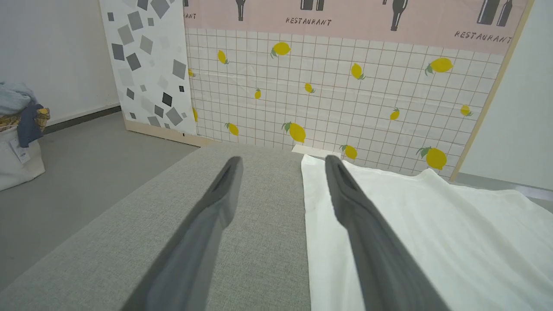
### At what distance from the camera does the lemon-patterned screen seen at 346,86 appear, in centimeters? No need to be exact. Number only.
87

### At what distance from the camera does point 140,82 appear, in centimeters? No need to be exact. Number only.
121

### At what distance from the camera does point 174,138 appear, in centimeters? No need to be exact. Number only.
131

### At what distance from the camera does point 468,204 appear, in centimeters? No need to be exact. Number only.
32

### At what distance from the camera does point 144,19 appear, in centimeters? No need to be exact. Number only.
103

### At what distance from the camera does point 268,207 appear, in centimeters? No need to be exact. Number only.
32

